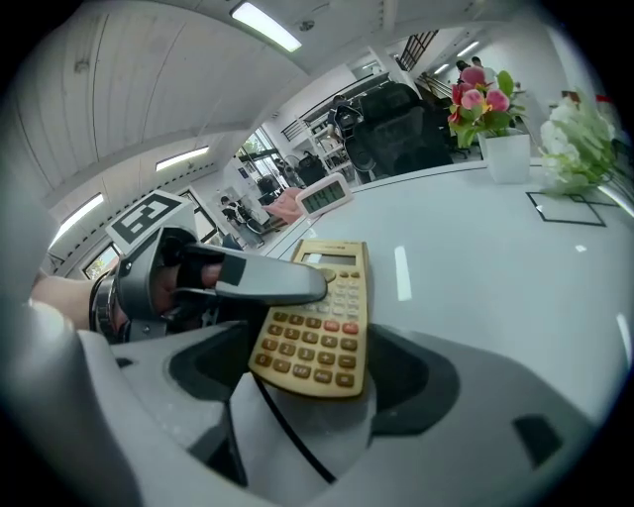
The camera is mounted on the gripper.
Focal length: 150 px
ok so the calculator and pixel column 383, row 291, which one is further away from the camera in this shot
pixel column 383, row 291

